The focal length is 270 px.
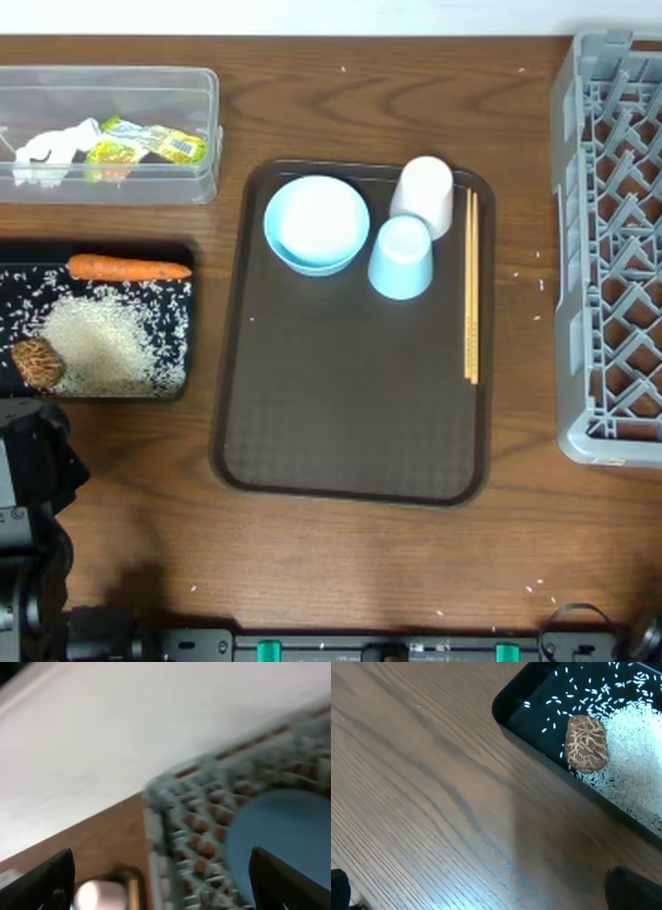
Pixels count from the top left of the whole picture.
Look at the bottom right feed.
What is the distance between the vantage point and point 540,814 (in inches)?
11.15

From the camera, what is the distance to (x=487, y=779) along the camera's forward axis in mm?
300

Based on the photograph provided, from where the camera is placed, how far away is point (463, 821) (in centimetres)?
28.9

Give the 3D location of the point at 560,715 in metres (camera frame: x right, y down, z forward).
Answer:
(0.071, -0.079, 0.310)

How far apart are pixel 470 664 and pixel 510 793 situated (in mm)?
183

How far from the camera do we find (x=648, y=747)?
11.37 inches

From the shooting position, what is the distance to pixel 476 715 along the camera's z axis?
1.071 feet

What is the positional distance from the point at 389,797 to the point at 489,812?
11.9 cm

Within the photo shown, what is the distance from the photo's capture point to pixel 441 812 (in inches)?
11.60

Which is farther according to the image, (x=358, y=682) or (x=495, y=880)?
(x=358, y=682)

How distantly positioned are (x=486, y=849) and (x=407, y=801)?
0.105 metres

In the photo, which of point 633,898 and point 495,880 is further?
point 495,880

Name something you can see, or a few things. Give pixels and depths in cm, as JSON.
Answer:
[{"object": "black tray", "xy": [542, 720], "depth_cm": 31.1}]

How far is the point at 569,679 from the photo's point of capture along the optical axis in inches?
12.71

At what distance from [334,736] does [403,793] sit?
0.439 ft

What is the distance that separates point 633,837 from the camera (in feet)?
0.878

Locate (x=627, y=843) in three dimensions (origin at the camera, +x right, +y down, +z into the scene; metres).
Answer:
(0.124, 0.055, 0.266)

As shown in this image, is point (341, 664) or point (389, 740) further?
point (341, 664)
